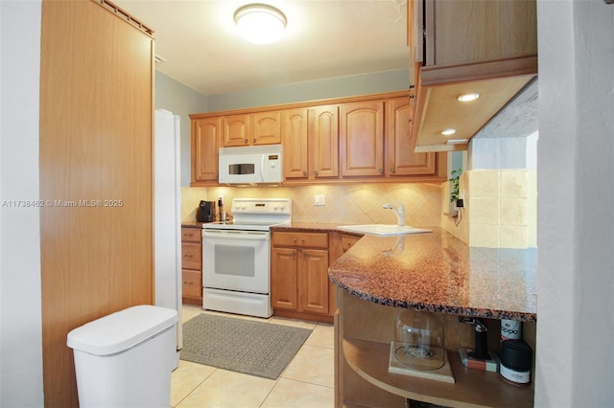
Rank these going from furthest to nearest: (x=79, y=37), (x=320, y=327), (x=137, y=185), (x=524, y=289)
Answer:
1. (x=320, y=327)
2. (x=137, y=185)
3. (x=79, y=37)
4. (x=524, y=289)

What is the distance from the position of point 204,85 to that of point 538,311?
3786 millimetres

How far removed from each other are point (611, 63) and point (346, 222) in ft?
9.12

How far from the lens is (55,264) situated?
47.6 inches

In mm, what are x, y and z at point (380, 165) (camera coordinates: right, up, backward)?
(726, 384, -2820)

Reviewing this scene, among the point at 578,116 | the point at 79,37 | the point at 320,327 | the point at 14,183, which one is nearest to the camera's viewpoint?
the point at 578,116

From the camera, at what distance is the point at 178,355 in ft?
6.66

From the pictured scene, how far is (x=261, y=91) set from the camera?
354 cm

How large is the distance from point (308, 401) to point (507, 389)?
121 centimetres

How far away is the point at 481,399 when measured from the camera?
73cm

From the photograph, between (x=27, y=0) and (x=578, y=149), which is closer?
(x=578, y=149)

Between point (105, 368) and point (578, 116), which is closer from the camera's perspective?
point (578, 116)

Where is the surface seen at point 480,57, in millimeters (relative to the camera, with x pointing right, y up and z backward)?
(476, 402, -784)

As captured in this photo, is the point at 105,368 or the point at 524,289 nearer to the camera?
the point at 524,289

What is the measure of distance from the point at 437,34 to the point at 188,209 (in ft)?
10.7

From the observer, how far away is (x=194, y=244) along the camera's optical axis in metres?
3.07

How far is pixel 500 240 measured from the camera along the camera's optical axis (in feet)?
4.85

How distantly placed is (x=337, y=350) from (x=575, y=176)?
94cm

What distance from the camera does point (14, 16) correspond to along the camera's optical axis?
1.09 metres

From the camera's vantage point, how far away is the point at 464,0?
2.61ft

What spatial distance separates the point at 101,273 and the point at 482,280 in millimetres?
1637

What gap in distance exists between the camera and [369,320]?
1037 millimetres

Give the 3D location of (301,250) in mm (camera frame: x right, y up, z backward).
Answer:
(-51, -450, -2756)
